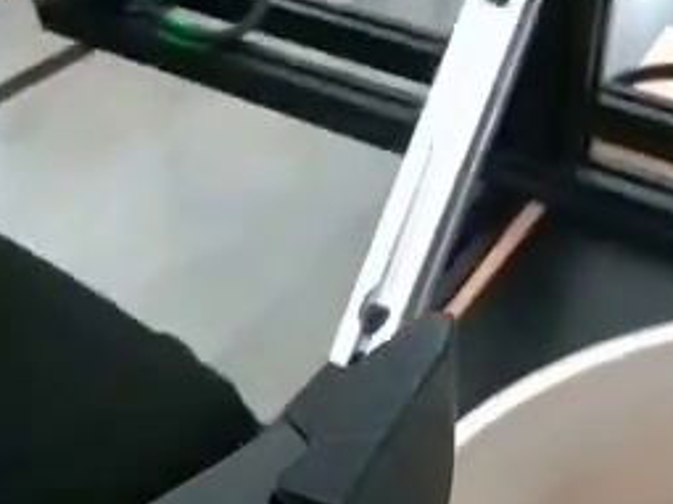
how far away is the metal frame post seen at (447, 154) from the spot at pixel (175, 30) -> approx. 8 in
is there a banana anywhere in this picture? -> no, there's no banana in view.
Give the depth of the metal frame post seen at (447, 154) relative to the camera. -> approx. 11 in
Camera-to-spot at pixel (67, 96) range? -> approx. 73 in
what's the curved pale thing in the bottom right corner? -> the rim of a round, pale container
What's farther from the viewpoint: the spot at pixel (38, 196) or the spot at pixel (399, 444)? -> the spot at pixel (38, 196)
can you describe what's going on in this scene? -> a black gripper part pokes in from the bottom, close to a silvery white metal bar that slants up to the top of the photo. there's a pale grey surface on the left, dark framing across the top, and part of a round, pale rim at the lower right. a big dark shape also fills the lower left corner.
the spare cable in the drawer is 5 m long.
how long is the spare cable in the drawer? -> the spare cable in the drawer is 5 m long.
